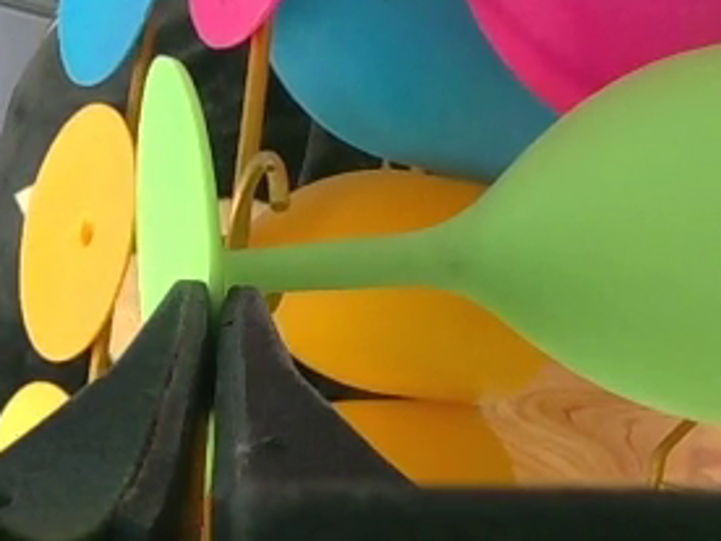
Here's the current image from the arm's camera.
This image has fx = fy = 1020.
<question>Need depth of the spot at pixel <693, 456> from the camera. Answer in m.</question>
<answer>Around 0.513 metres.</answer>
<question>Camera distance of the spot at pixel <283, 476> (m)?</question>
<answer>Maybe 0.082 metres.</answer>
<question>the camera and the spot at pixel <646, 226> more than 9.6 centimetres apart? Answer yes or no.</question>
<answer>Yes.</answer>
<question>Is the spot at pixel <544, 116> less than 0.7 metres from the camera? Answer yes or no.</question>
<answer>Yes.</answer>
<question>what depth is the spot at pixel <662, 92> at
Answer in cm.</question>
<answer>19.2 centimetres.</answer>
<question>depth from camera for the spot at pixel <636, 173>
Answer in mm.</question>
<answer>Somewhere near 182 millimetres.</answer>
